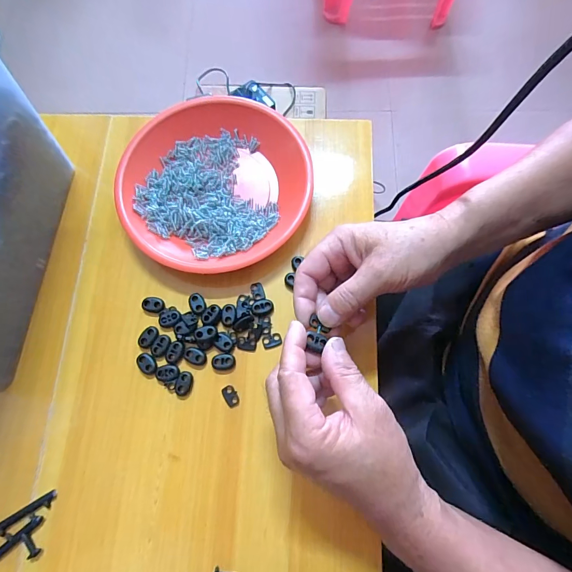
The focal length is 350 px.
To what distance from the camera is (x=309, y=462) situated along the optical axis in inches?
8.43

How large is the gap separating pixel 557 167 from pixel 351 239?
178 mm

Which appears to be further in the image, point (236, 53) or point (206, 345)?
point (236, 53)

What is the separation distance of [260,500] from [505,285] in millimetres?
301

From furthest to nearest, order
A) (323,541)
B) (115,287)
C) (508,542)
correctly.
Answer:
(115,287) > (323,541) > (508,542)

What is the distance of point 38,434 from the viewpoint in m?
0.342

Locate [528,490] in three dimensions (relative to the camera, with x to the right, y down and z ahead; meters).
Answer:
(0.207, 0.175, 0.301)

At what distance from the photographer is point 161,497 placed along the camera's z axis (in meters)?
0.300

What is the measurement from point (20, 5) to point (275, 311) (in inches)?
58.43

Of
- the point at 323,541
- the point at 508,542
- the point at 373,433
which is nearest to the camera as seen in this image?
the point at 373,433

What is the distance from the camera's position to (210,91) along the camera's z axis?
0.735 meters

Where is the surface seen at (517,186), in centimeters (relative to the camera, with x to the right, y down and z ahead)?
(18.4, -7.9, 28.1)

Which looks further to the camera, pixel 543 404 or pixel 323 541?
pixel 323 541

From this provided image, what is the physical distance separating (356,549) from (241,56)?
4.390 ft

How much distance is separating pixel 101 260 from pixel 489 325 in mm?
387

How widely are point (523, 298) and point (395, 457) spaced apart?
0.195 m

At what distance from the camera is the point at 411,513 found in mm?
218

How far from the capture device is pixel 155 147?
374 millimetres

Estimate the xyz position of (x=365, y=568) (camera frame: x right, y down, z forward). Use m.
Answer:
(0.064, 0.228, 0.285)

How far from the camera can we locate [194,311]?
1.112 feet

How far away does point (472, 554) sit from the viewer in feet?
0.713

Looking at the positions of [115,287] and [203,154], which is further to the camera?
[203,154]

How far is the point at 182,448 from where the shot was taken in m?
0.312
